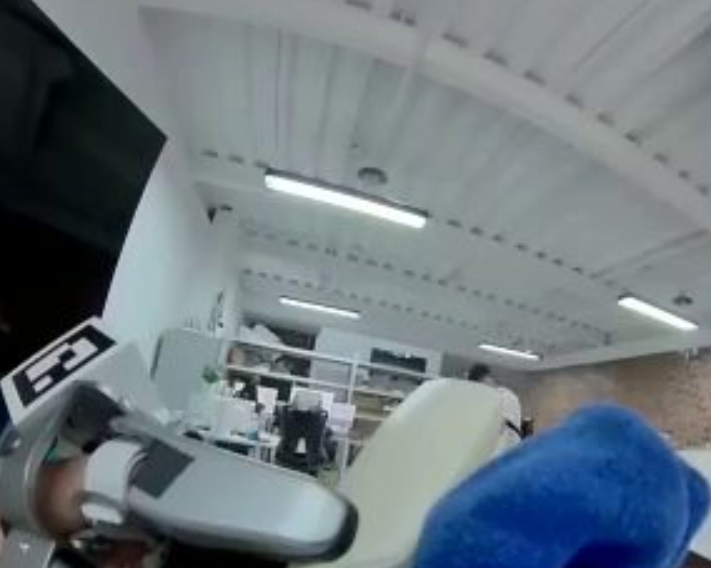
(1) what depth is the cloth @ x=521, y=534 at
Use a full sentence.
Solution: The cloth @ x=521, y=534 lies at roughly 6cm from the camera.
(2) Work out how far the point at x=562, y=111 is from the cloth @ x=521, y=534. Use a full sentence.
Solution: The point at x=562, y=111 and the cloth @ x=521, y=534 sit about 238cm from each other.
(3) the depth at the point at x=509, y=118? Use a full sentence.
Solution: From the lens, the point at x=509, y=118 is about 222cm away.
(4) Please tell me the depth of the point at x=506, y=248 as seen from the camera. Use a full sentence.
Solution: The distance between the lens and the point at x=506, y=248 is 361cm.
